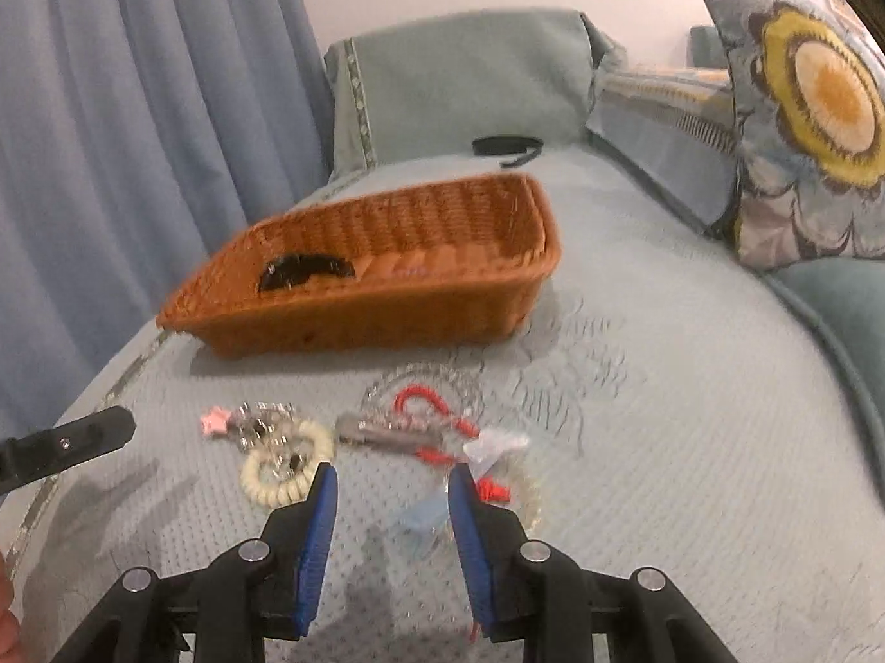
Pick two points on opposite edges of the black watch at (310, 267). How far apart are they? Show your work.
True size ≈ 6.7 cm
Edges: (259, 278), (346, 260)
Size in pixels = √((346 − 259)² + (278 − 260)²) = 89 px
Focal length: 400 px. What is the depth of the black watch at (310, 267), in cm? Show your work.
Distance = focal length × true size ÷ size in pixels = 400 × 6.7 ÷ 89 = 30.1 cm
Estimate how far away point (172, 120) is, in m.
0.582
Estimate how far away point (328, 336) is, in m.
0.260
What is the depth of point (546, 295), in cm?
27.3
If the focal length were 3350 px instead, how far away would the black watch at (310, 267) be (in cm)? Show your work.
Distance = focal length × true size ÷ size in pixels = 3350 × 6.7 ÷ 89 = 252.2 cm
